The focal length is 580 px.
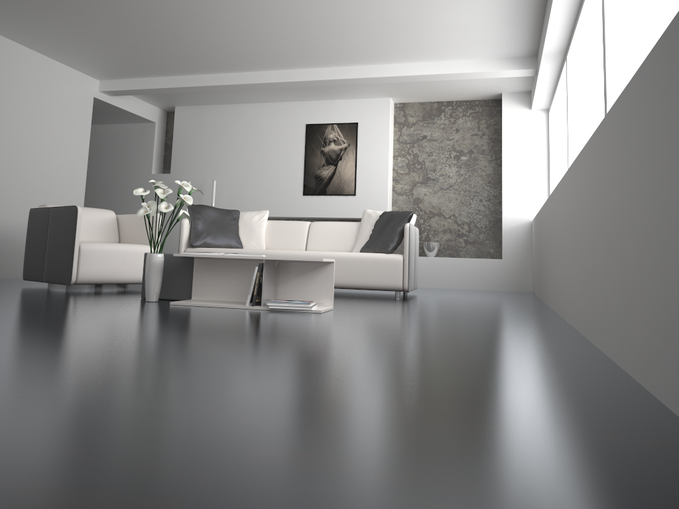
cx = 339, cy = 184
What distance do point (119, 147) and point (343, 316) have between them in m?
6.70

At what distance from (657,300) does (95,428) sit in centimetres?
129

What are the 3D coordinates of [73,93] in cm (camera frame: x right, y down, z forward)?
(-323, -110, 709)

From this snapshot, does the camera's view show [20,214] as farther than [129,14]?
Yes

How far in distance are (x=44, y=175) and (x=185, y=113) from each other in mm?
2485

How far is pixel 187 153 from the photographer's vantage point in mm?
8561

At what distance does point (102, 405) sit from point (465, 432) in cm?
72

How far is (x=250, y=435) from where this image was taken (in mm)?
1025

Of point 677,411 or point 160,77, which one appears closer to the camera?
point 677,411

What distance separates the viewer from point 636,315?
166cm

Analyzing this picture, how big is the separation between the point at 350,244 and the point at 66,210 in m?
2.61

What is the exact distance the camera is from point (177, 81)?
7.23m

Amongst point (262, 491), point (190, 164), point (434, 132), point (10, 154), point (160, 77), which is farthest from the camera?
point (190, 164)

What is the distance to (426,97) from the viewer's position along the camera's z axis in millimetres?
7769

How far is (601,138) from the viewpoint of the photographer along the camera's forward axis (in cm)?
224

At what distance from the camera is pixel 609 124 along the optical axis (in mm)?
2061

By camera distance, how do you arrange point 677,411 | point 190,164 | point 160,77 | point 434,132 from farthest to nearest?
point 190,164 > point 434,132 > point 160,77 > point 677,411

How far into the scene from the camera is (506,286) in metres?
7.14

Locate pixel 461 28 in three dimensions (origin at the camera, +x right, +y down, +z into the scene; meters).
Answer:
(1.14, -1.46, 5.48)

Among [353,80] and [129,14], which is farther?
[353,80]

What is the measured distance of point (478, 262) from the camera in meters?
7.27

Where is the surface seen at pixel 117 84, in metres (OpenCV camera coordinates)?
(-2.83, -1.28, 7.46)

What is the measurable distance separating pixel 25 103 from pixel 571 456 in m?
6.74
